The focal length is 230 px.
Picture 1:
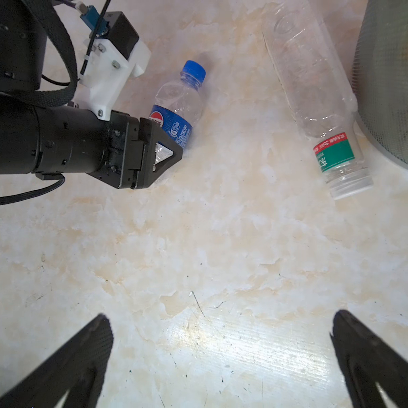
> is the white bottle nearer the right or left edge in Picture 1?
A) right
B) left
A)
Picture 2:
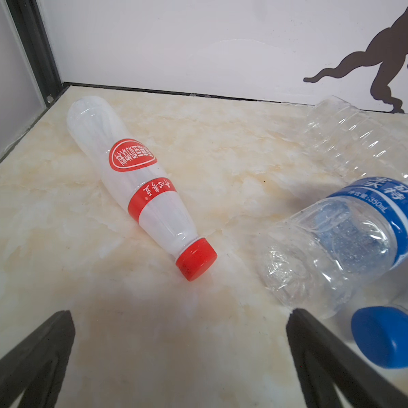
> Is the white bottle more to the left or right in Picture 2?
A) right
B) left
B)
